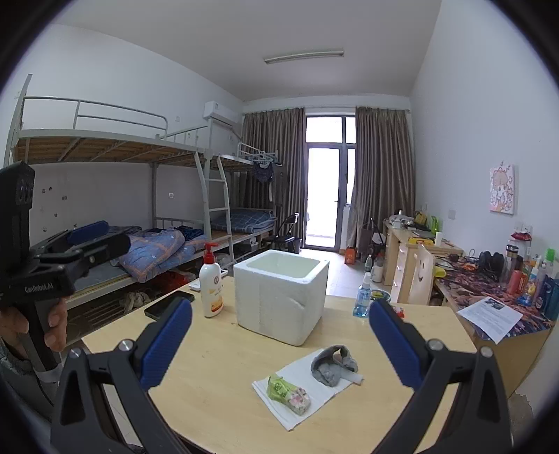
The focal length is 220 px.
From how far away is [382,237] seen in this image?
2903 mm

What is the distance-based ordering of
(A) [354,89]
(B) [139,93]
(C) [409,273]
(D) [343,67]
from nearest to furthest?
(C) [409,273] → (B) [139,93] → (D) [343,67] → (A) [354,89]

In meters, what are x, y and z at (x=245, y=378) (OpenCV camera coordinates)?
(-0.064, 0.259, 0.328)

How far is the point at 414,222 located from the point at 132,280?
3166 millimetres

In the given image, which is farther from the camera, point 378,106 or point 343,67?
point 378,106

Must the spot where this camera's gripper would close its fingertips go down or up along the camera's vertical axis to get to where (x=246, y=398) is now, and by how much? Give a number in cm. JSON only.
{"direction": "down", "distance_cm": 23.3}

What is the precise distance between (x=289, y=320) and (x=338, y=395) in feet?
0.620

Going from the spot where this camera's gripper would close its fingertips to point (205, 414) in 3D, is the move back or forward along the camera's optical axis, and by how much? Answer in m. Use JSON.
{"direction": "forward", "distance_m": 0.105}

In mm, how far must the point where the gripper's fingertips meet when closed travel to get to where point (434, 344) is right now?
91

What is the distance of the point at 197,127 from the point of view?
6.560ft

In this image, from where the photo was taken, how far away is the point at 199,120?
9.767 ft

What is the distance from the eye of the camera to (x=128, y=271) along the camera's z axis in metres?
1.329

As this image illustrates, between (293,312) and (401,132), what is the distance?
3.899 metres

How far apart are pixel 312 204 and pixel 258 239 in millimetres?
1264

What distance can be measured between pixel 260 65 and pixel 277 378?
3.739 meters

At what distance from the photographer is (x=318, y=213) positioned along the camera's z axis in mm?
4033

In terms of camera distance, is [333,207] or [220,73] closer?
[220,73]

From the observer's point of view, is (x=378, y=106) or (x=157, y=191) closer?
(x=157, y=191)

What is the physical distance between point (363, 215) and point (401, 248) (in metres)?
1.823

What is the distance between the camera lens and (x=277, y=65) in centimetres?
257.6

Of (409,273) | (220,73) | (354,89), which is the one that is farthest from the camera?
(354,89)

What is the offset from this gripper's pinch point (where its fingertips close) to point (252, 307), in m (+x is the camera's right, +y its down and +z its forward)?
(-0.062, 0.121, 0.332)

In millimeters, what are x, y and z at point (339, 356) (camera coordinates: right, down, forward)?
(126, 251, 392)

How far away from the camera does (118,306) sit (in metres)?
1.416

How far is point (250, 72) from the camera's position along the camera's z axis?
9.109ft

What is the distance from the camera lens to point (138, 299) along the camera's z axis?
1505 millimetres

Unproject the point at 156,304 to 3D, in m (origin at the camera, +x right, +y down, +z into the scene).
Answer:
(-0.361, 0.193, 0.530)
